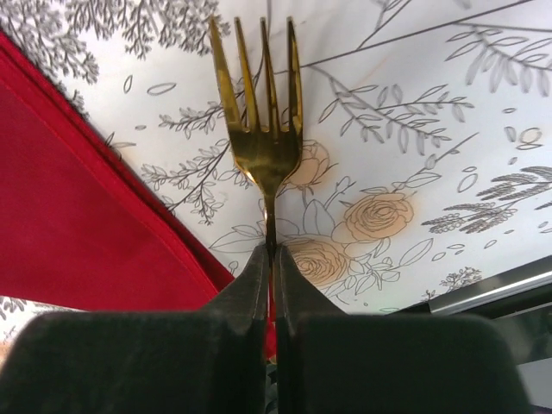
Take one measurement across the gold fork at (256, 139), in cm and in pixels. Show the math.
Real span ≈ 2.3 cm
Edge pixels: (230, 143), (302, 132)
Apparent span = √((302 - 230)² + (143 - 132)²) = 73 px
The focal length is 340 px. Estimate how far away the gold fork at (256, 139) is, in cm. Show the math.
Distance from the camera = focal length × real span / apparent span = 340 × 2.3 / 73 = 10.7 cm
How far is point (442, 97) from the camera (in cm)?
10.1
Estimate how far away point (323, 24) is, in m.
0.088
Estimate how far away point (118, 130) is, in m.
0.110
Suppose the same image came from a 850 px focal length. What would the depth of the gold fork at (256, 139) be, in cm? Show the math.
Distance from the camera = focal length × real span / apparent span = 850 × 2.3 / 73 = 26.8 cm
